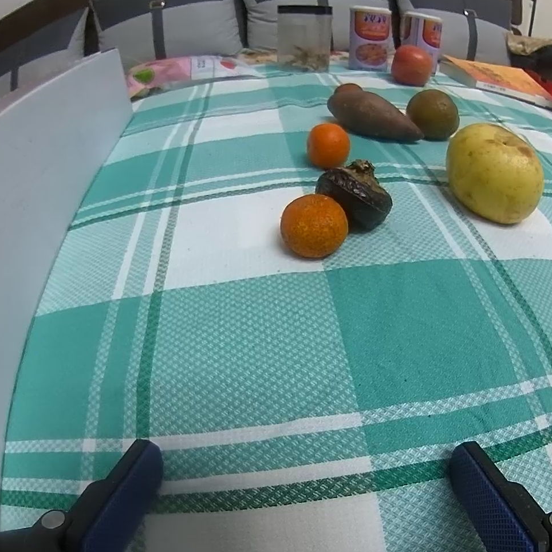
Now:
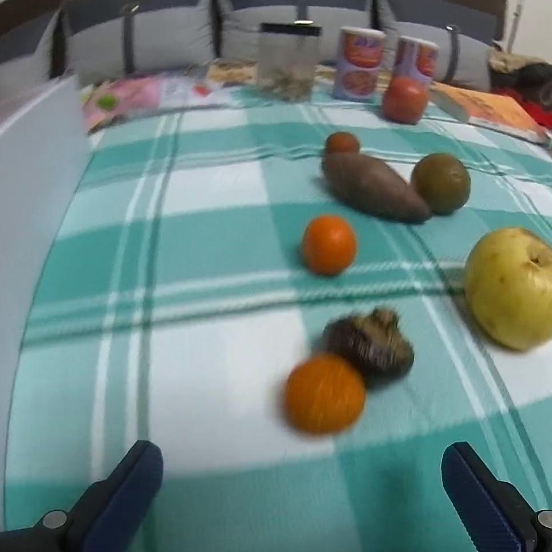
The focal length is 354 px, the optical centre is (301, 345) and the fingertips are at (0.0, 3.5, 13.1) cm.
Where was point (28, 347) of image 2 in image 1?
[74, 229]
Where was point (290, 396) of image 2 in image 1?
[283, 222]
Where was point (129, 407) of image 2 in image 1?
[154, 251]
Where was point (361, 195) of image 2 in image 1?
[360, 121]
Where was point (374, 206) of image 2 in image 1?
[371, 129]
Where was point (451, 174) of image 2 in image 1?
[438, 103]
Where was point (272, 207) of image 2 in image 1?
[286, 134]
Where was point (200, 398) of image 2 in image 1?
[213, 239]
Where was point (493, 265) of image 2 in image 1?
[463, 145]
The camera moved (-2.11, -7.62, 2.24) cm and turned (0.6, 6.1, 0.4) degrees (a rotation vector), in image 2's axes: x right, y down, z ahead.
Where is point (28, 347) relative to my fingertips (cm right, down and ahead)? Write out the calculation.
Same point in image 1: (74, 229)
Lens distortion: too large to triangulate
Estimated depth ≈ 15.4 cm
Right of the camera ≈ -15.3 cm
Down from the camera ≈ 0.1 cm
From the fingertips = (right, down, depth) − fingertips = (-15.3, 0.1, 15.4) − (0.0, 3.5, 13.1) = (-15.3, -3.4, 2.3) cm
Would the fingertips close on that exact spot? no
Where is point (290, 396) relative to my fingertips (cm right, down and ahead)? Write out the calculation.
Same point in image 1: (283, 222)
Lens distortion: small
Without the rotation = (283, 222) rotated by (-0.6, -6.1, -0.4) degrees = (244, 225)
Parallax in y = 225 − 396 = -171 px
Pixels from centre = 225 − 345 = -120 px
Depth = (focal length × move down − pixels from centre × move ahead) ÷ parallax = (354 × (-7.62) − (-120) × 2.24) ÷ (-171) = (-2697.48 − (-268.8)) ÷ (-171) = -2428.68 ÷ (-171) = 14.2 cm
Right of the camera = (x − centre x) × depth ÷ focal length = (290 − 301) × 14.2 ÷ 354 = -0.4 cm
Down from the camera = (y − centre y) × depth ÷ focal length = (396 − 345) × 14.2 ÷ 354 = 2.0 cm
From the fingertips = (right, down, depth) − fingertips = (-0.4, 2.0, 14.2) − (0.0, 3.5, 13.1) = (-0.4, -1.5, 1.1) cm
Would the fingertips close on that exact spot? maybe
